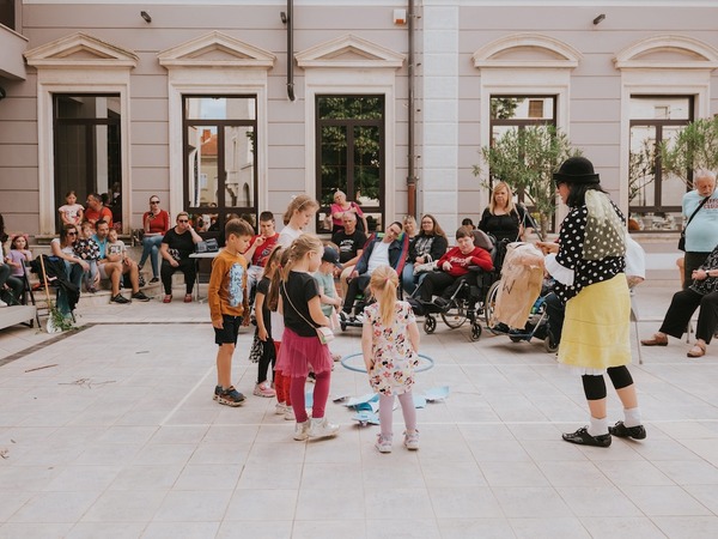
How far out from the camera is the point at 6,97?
13914 mm

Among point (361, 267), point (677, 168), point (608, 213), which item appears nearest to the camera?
point (608, 213)

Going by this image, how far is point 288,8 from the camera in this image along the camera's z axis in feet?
45.2

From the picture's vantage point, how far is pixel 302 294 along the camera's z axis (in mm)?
4910

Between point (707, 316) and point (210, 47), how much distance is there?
33.0ft

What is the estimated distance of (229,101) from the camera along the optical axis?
1440cm

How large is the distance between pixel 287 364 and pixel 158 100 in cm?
1040

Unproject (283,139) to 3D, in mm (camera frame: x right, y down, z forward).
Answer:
(-1464, -2502, 14180)

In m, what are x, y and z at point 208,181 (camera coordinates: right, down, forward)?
(-2.97, -1.74, 14.57)

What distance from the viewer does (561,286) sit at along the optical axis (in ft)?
16.1

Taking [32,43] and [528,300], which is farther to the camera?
[32,43]

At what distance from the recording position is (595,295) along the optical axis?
186 inches

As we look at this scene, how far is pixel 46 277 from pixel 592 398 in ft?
26.6

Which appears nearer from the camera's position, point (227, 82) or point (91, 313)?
point (91, 313)

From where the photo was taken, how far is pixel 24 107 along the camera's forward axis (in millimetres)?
13992

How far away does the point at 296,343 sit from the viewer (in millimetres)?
4977

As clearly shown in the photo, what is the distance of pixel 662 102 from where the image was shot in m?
14.7

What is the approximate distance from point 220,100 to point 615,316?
1121cm

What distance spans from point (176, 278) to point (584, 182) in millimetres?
10898

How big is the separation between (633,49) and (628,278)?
30.4 ft

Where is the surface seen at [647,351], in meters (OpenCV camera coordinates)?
(3.24, 0.92, 8.24)

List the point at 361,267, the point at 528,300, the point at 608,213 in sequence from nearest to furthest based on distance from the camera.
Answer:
the point at 608,213
the point at 528,300
the point at 361,267

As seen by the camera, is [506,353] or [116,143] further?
[116,143]
